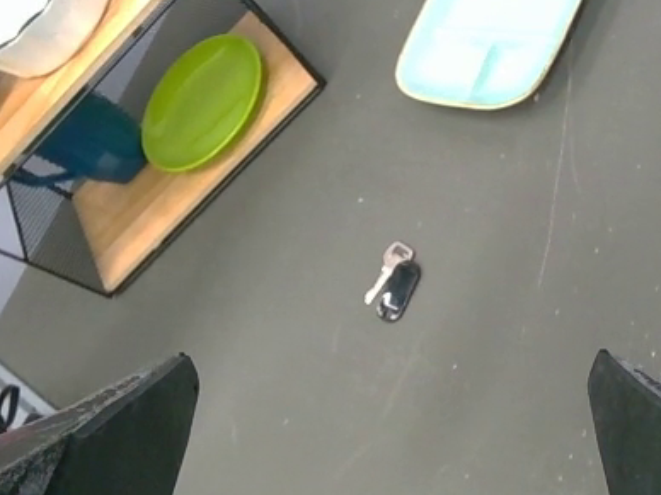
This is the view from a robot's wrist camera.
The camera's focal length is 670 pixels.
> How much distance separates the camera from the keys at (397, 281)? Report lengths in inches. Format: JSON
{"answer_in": 19.6}
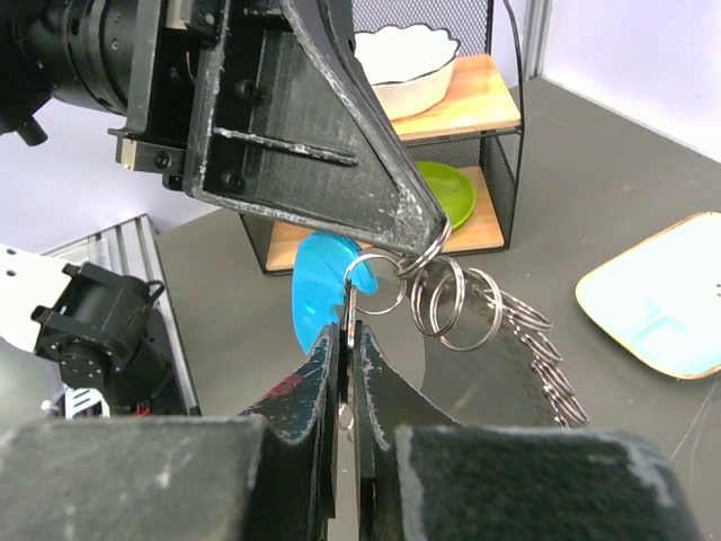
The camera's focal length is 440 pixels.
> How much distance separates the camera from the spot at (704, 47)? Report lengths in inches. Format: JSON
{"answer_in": 22.1}
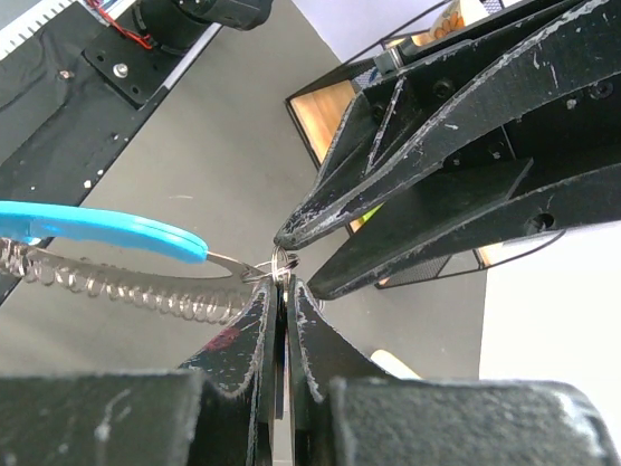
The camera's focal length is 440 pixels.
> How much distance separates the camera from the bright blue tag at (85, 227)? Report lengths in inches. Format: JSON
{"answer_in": 5.7}
